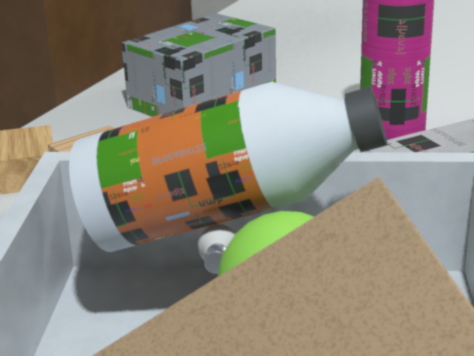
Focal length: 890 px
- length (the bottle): 0.154 m
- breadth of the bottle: 0.060 m
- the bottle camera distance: 0.420 m
